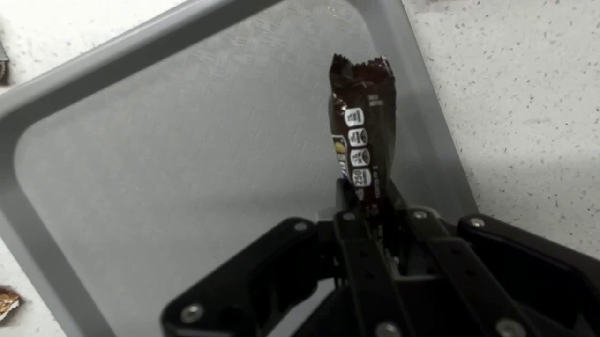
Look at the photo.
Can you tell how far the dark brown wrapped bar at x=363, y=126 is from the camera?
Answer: approximately 13.5 cm
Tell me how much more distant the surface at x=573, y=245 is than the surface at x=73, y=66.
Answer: approximately 4.1 cm
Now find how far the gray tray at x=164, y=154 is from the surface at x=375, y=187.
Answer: approximately 16.0 cm
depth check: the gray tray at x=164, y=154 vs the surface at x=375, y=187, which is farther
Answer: the gray tray at x=164, y=154
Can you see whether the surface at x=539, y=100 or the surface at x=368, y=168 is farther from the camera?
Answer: the surface at x=539, y=100
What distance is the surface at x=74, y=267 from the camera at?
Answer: approximately 25.7 cm
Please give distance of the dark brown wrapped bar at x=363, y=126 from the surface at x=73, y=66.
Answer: approximately 18.8 cm
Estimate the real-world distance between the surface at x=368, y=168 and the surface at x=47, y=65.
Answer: approximately 22.8 cm
